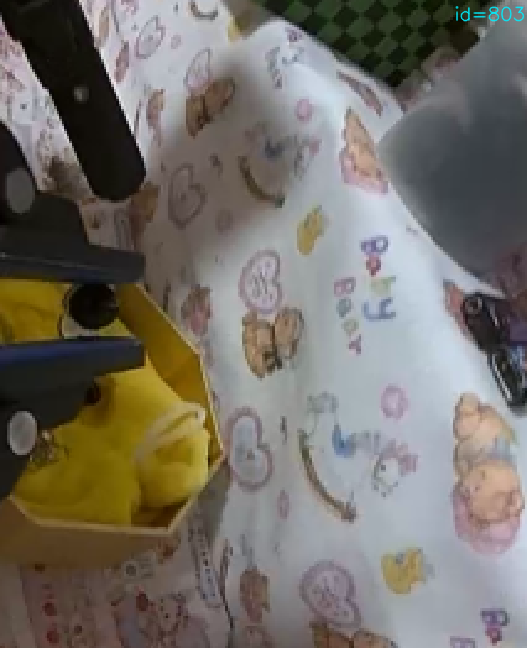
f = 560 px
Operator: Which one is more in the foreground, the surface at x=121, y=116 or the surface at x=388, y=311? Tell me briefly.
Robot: Going with the surface at x=121, y=116.
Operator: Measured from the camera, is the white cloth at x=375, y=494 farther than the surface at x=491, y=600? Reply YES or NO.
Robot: YES.
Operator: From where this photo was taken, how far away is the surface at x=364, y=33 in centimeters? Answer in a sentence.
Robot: It's 27.9 cm away.
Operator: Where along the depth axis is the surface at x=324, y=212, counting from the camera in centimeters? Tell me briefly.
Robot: Roughly 21.1 cm from the viewpoint.
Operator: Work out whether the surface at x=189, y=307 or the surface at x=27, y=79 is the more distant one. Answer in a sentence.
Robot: The surface at x=27, y=79 is further.
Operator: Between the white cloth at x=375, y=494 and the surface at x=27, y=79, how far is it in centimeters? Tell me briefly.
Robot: About 32.2 cm apart.
